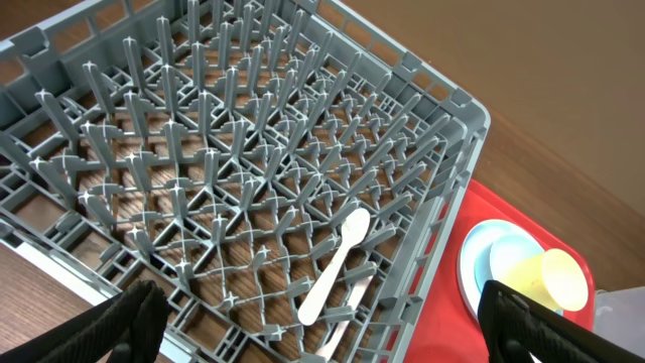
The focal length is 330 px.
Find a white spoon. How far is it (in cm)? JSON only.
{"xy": [355, 227], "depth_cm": 41.6}
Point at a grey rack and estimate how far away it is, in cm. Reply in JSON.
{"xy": [220, 111], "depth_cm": 45.0}
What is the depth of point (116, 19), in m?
0.432
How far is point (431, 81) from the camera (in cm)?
52.7
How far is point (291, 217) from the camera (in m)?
0.376
